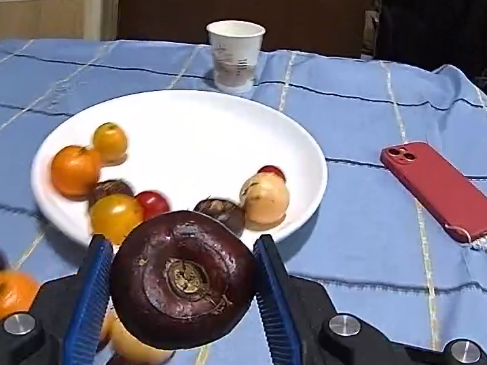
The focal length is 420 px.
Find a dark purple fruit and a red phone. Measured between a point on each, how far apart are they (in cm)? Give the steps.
Dark purple fruit: at (183, 279), depth ≈ 10.7 cm
Red phone: at (443, 190), depth ≈ 35.2 cm
Difference in the image plane ≈ 25.5 cm
Depth difference = 35.2 - 10.7 = 24.5 cm
Total distance = √(difference in the image plane² + depth difference²) = √(25.5² + 24.5²) = 35.4 cm
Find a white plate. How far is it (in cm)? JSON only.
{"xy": [194, 144], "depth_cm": 43.3}
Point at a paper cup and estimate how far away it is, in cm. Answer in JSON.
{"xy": [236, 40], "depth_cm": 51.0}
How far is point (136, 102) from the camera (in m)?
0.46
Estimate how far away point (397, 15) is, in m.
1.11
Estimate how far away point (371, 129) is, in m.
0.47
